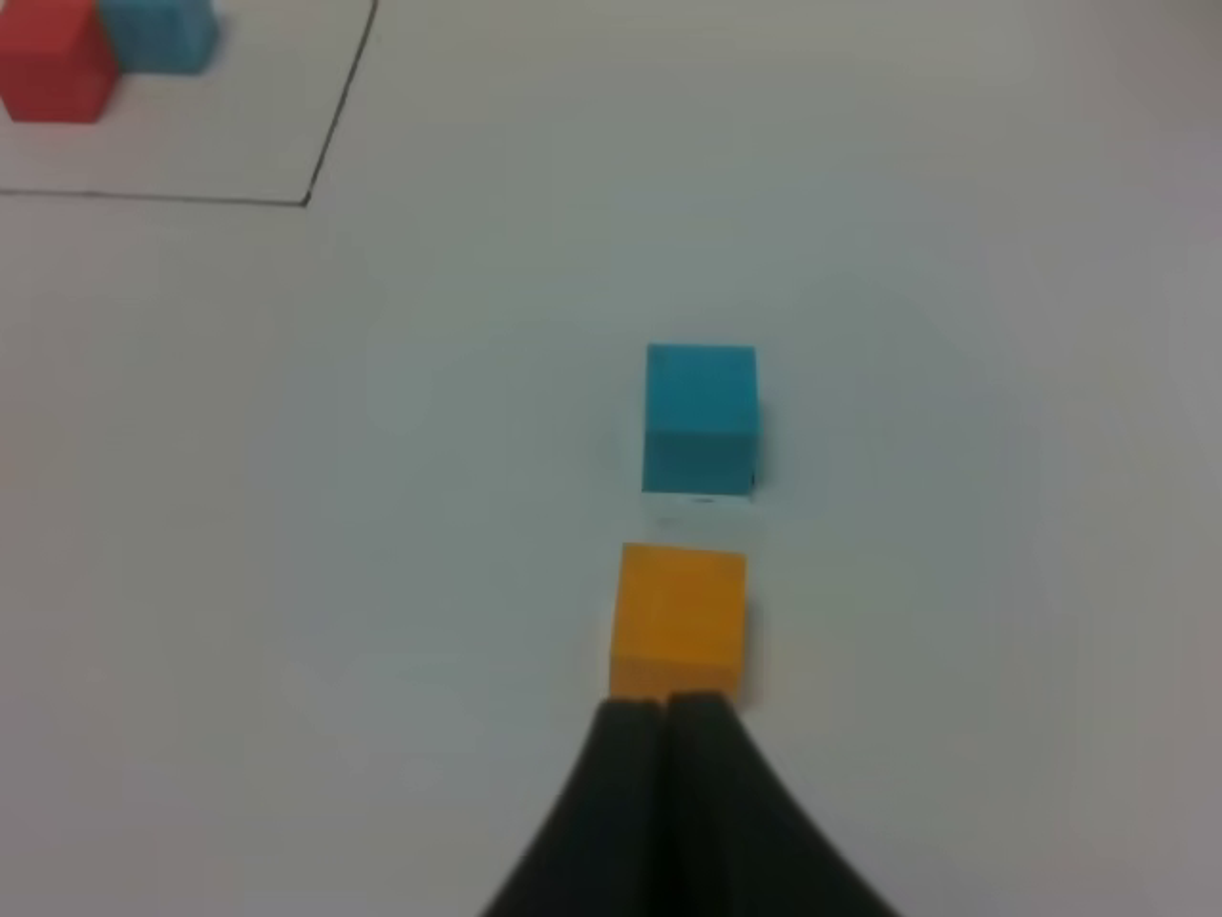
Question: Do you know how wide the blue cube located at column 701, row 409 is? Give it in meters. Leave out the unit.
Answer: 0.040

Question: What distance separates the orange cube located at column 682, row 616 from the camera? Give it in meters. Leave out the unit.
Answer: 0.362

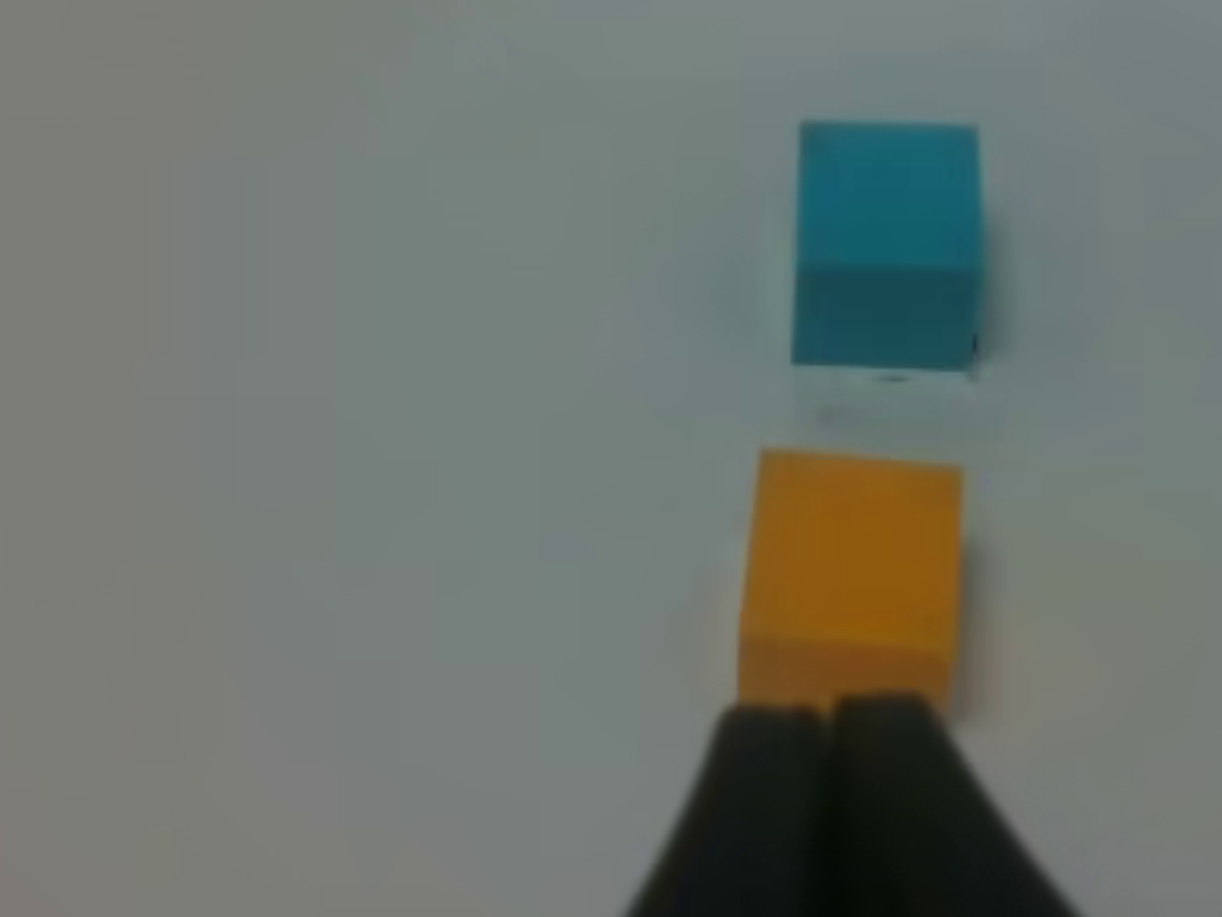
Question: Do you know how wide the loose light blue cube located at column 886, row 241 is? Give it in meters. Leave out the unit.
Answer: 0.040

Question: What distance separates the loose orange cube located at column 851, row 575 from the camera? Give it in meters. Leave out the unit.
Answer: 0.361

